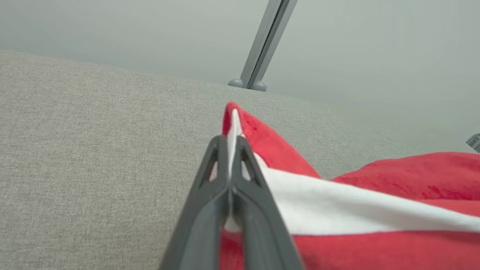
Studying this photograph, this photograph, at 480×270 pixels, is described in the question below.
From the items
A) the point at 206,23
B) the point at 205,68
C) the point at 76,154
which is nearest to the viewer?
the point at 76,154

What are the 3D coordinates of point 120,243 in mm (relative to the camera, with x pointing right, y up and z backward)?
(-75, -68, -181)

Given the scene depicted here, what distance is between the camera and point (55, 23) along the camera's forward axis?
516 mm

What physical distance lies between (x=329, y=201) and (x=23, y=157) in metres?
0.213

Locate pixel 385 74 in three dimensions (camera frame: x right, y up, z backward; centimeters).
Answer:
(41.8, 17.5, -79.7)

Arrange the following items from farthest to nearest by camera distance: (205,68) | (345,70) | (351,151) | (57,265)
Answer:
(345,70), (205,68), (351,151), (57,265)

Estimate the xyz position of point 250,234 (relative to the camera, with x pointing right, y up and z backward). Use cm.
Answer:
(0.3, -2.3, -6.9)

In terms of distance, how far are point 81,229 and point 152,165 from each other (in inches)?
2.78

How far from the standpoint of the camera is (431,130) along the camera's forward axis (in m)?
0.550

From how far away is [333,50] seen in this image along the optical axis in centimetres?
71.0

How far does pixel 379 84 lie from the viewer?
2.696 feet

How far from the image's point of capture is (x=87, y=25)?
1.746ft

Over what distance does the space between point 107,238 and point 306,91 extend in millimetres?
689

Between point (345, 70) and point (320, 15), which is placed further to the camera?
point (345, 70)

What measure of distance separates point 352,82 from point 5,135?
783mm

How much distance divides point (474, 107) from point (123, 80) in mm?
1158

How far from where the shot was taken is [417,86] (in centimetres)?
85.4

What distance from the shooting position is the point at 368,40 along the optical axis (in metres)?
0.707

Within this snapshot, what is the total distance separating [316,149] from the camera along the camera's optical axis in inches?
13.07

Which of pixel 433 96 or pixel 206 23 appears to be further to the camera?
pixel 433 96

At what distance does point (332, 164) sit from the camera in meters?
0.320

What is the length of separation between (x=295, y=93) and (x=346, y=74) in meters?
0.151

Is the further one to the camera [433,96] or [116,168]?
[433,96]
